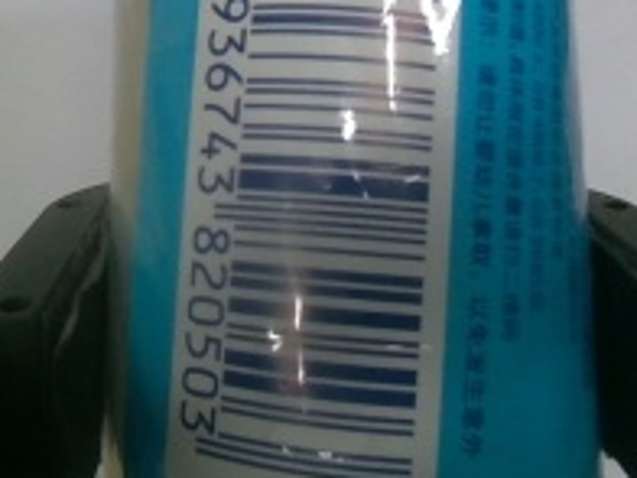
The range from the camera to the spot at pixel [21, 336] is 2.6 inches.
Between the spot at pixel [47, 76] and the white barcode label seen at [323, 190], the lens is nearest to the white barcode label seen at [323, 190].
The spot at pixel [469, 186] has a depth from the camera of 2.7 inches.
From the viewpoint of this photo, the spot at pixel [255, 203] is 2.7 inches away.
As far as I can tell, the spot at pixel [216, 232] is 2.7 inches from the camera.
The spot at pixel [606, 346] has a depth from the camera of 3.3 inches.
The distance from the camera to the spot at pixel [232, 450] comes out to 2.7 inches.
